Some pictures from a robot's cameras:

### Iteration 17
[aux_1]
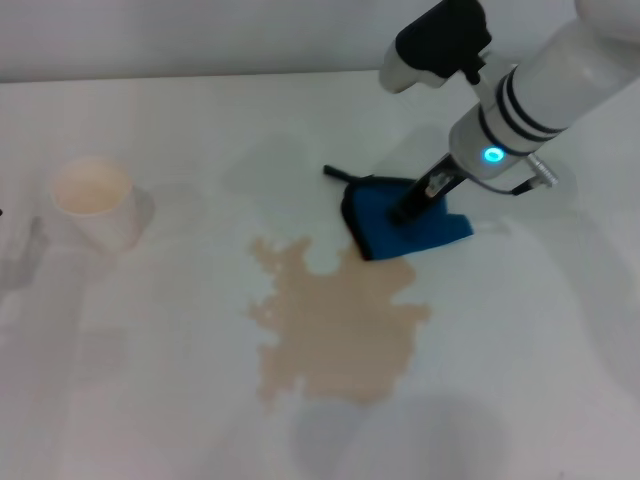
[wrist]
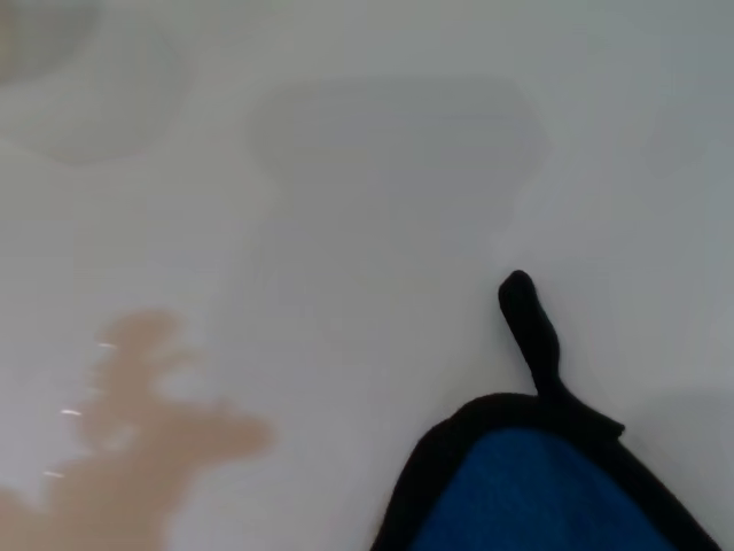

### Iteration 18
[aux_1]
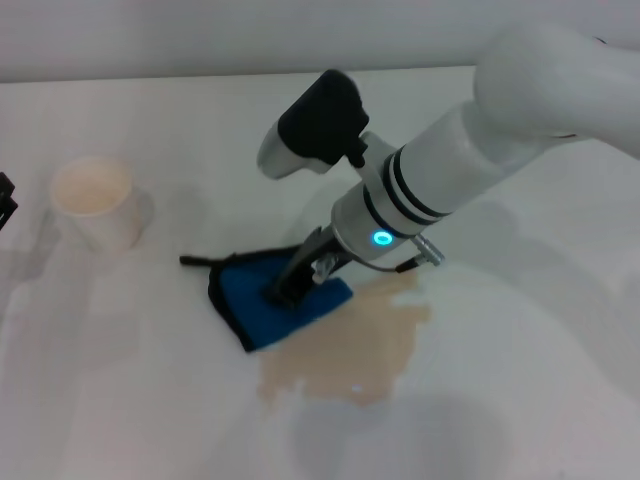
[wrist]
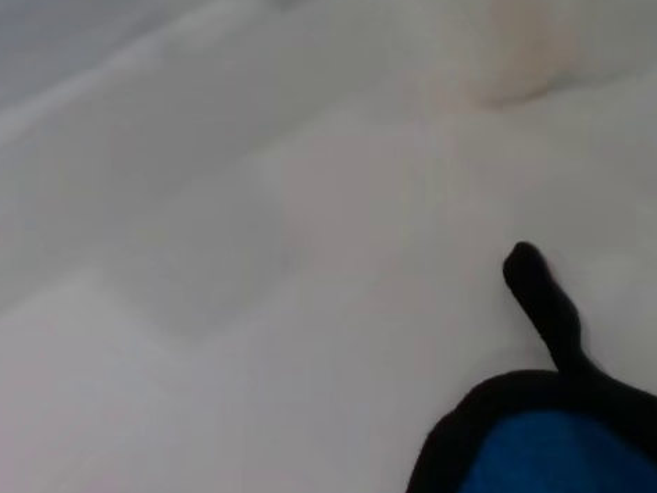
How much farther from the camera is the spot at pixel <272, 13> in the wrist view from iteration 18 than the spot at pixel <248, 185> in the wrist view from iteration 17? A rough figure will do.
0.05 m.

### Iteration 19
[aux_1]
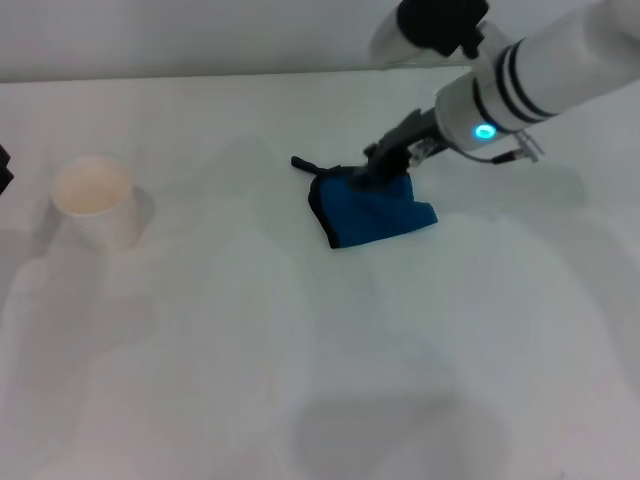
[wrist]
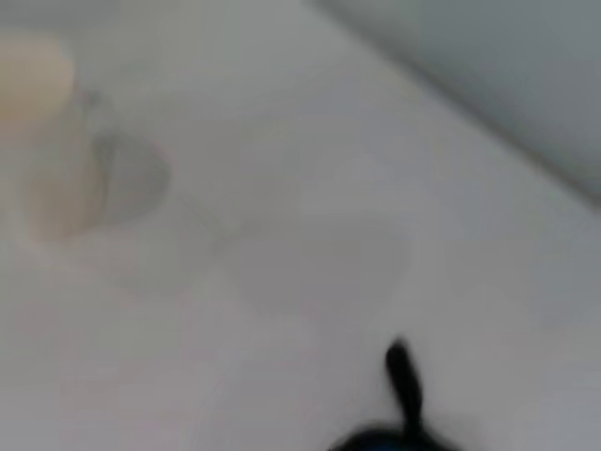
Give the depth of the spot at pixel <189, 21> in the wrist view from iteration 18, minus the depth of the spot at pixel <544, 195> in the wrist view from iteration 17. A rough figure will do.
0.07 m.
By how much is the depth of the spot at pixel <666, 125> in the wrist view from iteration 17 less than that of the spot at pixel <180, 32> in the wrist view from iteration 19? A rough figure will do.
0.20 m.
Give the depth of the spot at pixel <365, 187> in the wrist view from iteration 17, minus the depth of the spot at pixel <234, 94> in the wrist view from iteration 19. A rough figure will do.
-0.17 m.
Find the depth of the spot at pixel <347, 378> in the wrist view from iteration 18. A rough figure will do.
About 0.23 m.
